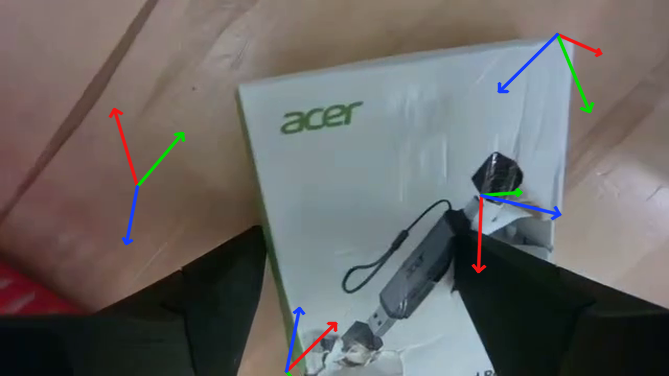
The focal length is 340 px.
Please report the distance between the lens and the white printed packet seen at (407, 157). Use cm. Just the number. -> 8.4
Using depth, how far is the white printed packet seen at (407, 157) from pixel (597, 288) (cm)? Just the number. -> 4.8
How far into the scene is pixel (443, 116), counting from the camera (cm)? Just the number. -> 8.3
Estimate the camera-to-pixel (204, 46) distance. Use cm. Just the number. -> 8.4
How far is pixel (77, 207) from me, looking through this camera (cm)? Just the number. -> 9.6
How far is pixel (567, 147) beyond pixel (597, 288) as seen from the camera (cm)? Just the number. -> 3.0
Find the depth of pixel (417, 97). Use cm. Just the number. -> 8.2
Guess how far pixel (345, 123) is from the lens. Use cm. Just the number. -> 7.9
